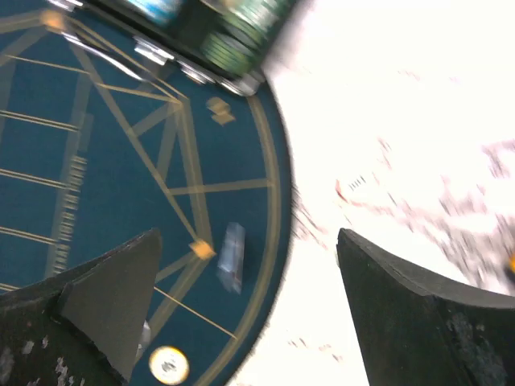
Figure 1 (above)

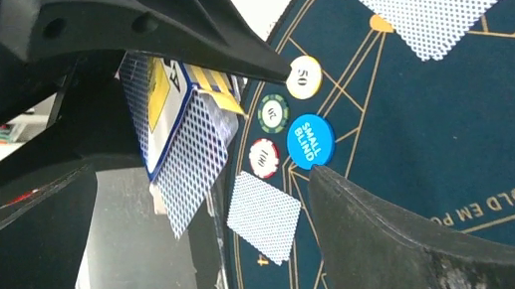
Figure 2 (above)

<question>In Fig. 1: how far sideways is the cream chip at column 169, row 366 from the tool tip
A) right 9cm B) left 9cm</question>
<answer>B</answer>
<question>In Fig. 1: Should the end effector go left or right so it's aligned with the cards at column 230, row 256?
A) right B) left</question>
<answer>B</answer>
